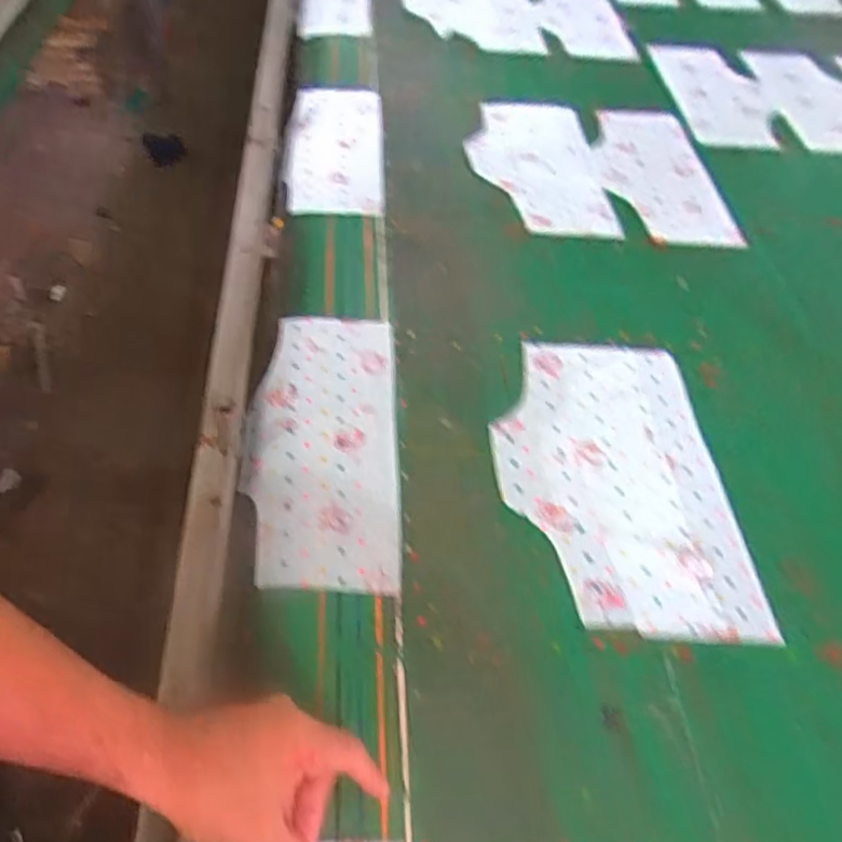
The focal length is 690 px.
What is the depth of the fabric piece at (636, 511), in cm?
66.2
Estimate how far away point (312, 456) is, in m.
0.66
